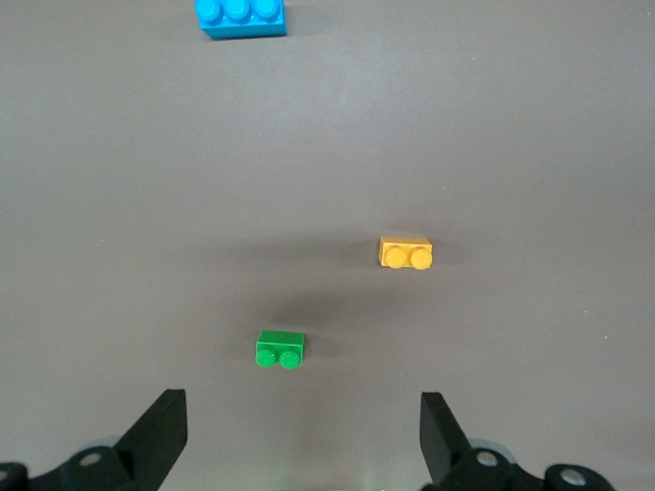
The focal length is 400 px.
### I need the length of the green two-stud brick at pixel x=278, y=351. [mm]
I'd guess 65 millimetres.

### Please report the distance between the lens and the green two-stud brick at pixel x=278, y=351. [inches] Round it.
21 inches or so.

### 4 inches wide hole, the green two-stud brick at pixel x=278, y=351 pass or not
yes

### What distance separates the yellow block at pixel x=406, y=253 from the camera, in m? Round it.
The depth is 0.49 metres.

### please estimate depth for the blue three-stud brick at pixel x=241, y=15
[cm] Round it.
Roughly 43 centimetres.

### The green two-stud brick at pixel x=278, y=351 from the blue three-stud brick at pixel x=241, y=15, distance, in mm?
My estimate is 404 millimetres.

